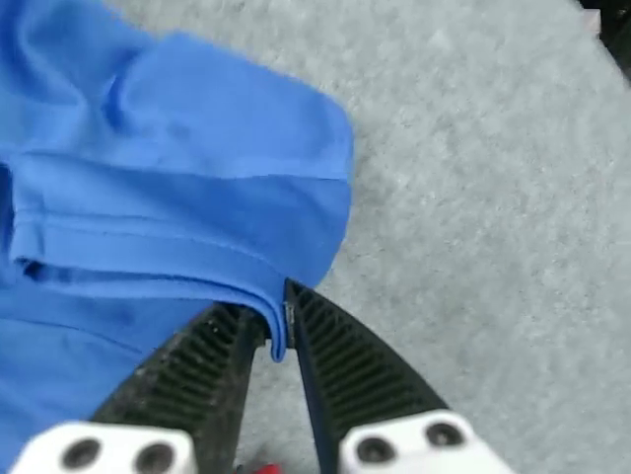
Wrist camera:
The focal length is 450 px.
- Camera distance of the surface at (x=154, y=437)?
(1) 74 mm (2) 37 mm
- (1) 74 mm
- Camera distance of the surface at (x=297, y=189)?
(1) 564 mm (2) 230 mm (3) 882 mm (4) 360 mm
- (2) 230 mm
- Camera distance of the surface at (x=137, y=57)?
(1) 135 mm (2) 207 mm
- (2) 207 mm
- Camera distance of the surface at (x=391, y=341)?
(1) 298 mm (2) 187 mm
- (1) 298 mm
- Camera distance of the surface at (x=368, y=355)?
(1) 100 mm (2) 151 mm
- (1) 100 mm
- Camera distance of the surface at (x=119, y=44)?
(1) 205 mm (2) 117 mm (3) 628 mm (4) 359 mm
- (1) 205 mm
